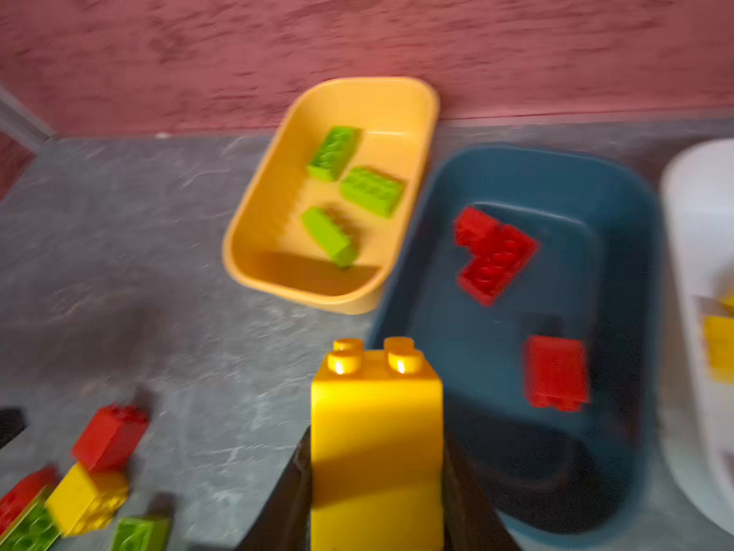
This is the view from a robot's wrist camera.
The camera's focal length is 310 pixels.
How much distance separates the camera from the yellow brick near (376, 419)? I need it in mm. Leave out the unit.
75
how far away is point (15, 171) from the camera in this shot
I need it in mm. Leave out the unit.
592
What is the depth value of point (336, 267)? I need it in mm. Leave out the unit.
321
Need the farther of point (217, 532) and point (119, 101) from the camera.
point (119, 101)
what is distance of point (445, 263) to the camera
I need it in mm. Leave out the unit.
294
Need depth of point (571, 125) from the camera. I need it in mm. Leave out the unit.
331
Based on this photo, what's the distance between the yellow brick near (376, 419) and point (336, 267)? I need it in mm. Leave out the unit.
252
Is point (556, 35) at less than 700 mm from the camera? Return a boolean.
true
